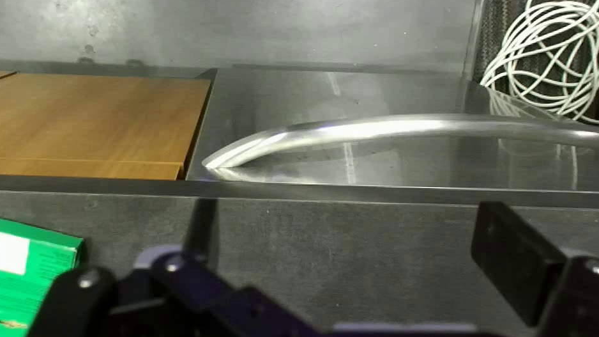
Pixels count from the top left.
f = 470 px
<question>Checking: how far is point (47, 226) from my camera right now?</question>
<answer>Looks like 39.6 cm.</answer>
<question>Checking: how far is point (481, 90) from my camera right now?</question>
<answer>Looks like 113.3 cm.</answer>
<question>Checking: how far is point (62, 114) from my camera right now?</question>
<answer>Looks like 73.9 cm.</answer>
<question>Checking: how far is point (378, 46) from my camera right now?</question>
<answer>Looks like 120.4 cm.</answer>
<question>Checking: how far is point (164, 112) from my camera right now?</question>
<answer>Looks like 78.8 cm.</answer>
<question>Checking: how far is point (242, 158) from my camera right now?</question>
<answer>Looks like 49.2 cm.</answer>
